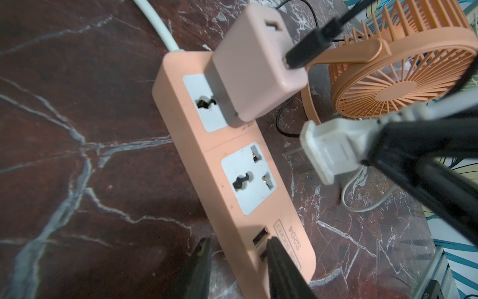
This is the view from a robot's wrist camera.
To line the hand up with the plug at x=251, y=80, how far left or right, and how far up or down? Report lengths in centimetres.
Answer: Right by 1 centimeter, up by 8 centimeters.
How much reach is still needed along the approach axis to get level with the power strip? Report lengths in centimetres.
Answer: 2 centimeters.
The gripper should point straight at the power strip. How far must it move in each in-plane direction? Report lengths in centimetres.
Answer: Left by 0 centimeters, up by 3 centimeters.
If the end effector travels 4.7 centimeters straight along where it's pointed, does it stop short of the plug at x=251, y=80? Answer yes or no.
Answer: No.
